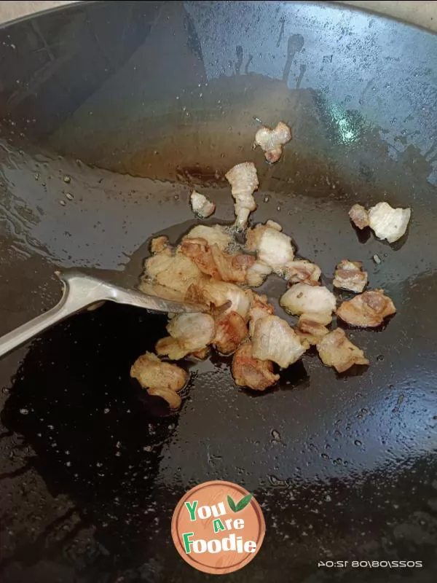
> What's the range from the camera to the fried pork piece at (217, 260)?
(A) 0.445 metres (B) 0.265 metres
A
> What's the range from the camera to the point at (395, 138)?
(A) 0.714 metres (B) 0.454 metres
B
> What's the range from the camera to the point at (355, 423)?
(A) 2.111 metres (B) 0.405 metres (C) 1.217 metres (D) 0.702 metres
B
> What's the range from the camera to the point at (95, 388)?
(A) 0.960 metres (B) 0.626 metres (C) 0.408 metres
C
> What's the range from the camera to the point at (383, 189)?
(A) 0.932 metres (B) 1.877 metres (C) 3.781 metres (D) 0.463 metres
D
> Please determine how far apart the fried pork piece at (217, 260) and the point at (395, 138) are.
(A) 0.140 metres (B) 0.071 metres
A
